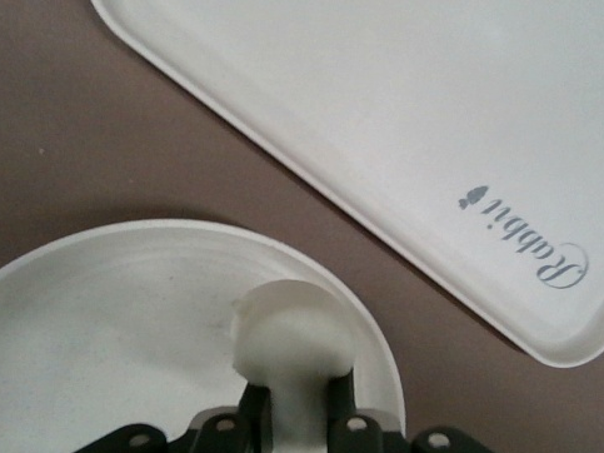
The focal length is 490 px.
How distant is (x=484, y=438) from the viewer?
250mm

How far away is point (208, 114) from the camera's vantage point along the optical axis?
0.659ft

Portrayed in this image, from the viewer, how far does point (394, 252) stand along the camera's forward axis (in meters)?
0.225

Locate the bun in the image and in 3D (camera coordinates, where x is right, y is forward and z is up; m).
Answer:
(289, 341), at (-0.004, 0.147, -0.034)

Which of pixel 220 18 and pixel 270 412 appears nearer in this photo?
pixel 270 412

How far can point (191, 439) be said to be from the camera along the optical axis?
0.404 ft

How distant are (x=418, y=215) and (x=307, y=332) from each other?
10.1 centimetres

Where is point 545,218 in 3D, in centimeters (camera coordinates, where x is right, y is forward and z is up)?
(12.4, 23.8, 0.4)

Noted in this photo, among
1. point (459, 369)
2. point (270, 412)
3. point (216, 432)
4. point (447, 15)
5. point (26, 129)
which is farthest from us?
point (459, 369)

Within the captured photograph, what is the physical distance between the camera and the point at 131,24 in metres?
0.187

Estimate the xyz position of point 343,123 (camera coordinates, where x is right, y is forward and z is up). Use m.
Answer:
(0.018, 0.211, 0.045)

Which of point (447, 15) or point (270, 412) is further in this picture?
point (447, 15)

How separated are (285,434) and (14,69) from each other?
0.163m

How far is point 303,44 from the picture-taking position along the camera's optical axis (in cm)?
20.3

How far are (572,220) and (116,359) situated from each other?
0.226m

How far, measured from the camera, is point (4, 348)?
19.2cm

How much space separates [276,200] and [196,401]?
9.3cm

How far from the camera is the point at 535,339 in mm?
245
